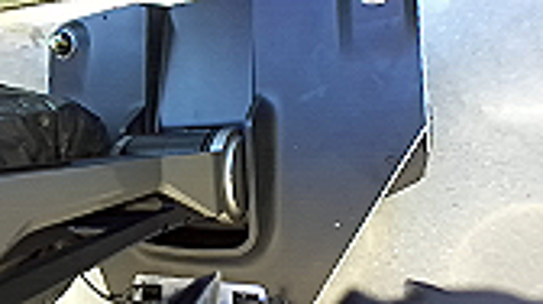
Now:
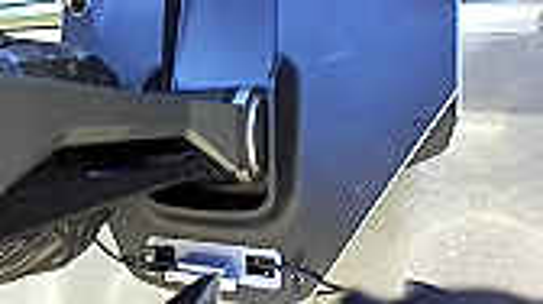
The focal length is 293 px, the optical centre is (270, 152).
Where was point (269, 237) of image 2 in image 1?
[254, 273]
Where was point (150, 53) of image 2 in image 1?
[133, 95]
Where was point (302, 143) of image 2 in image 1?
[281, 181]
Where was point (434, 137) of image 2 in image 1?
[409, 169]
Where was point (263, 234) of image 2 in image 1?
[247, 270]
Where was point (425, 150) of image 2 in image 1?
[400, 184]
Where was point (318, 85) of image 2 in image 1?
[294, 124]
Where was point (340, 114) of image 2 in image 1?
[317, 152]
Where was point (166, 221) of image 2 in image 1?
[153, 260]
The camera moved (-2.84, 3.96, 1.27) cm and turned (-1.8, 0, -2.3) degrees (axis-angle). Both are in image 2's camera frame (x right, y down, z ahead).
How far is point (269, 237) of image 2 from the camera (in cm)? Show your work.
Same point in image 1: (254, 273)
Lens distortion: small
With the camera's turn undone = (254, 273) rotated by (1.8, 0, 2.3) degrees = (250, 262)
Parallax in y = 262 − 237 = 25 px
Pixels from centre = 262 − 152 = 110 px
Depth = (focal length × move down − pixels from centre × move ahead) / parallax = (293 × 3.96 − 110 × 1.27) / 25 = (1160.28 − 139.7) / 25 = 1020.58 / 25 = 40.8 cm
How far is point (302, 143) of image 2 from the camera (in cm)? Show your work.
Same point in image 1: (281, 181)
Lens distortion: small
With the camera's turn undone = (281, 181) rotated by (1.8, 0, 2.3) degrees = (280, 172)
Parallax in y = 172 − 143 = 29 px
Pixels from centre = 172 − 152 = 20 px
Depth = (focal length × move down − pixels from centre × move ahead) / parallax = (293 × 3.96 − 20 × 1.27) / 29 = (1160.28 − 25.4) / 29 = 1134.88 / 29 = 39.1 cm
